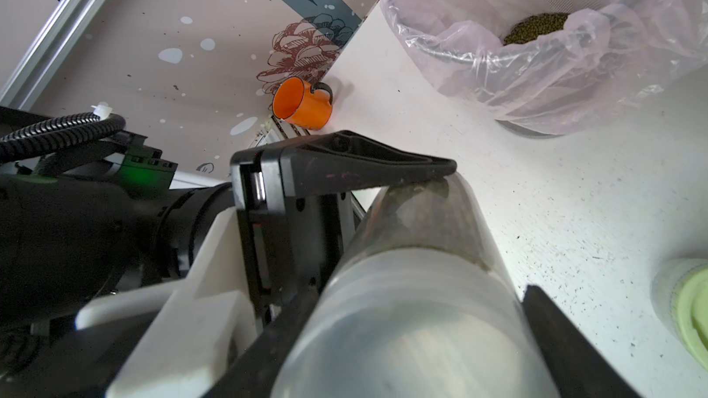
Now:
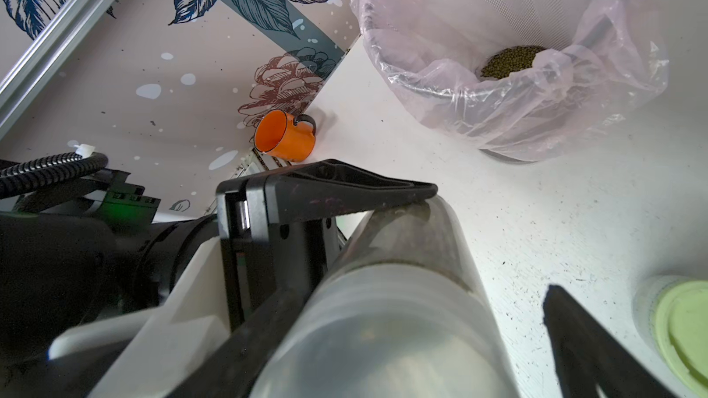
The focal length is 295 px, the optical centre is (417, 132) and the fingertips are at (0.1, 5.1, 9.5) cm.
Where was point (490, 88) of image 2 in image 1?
[515, 52]
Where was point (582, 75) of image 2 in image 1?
[619, 40]
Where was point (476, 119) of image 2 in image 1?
[498, 87]
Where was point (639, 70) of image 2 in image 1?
[687, 34]
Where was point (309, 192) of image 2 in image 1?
[325, 166]
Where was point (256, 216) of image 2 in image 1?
[272, 188]
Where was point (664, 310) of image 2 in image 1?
[688, 293]
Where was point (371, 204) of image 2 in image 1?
[389, 179]
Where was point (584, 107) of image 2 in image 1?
[617, 76]
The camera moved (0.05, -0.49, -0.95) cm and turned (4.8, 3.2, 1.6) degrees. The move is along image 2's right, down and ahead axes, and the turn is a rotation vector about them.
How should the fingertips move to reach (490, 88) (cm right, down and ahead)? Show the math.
Match in image 1: (515, 52)
Lens distortion: small, but non-square pixels can throw off triangulation
Estimated depth ≈ 20.8 cm
Right of the camera ≈ 5.1 cm
Down from the camera ≈ -2.9 cm
Offset = (right, down, depth) − fingertips = (5.1, -2.9, 20.8) − (0.1, 5.1, 9.5) = (5.0, -8.0, 11.3) cm
If I closed now, would that point be between the fingertips? no
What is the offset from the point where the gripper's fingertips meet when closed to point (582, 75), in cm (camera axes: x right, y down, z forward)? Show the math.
Match in image 1: (619, 40)
Lens distortion: small, but non-square pixels can throw off triangulation
Estimated depth ≈ 21.1 cm
Right of the camera ≈ 11.7 cm
Down from the camera ≈ -3.8 cm
Offset = (right, down, depth) − fingertips = (11.7, -3.8, 21.1) − (0.1, 5.1, 9.5) = (11.6, -8.9, 11.6) cm
If I closed now, would that point be between the fingertips? no
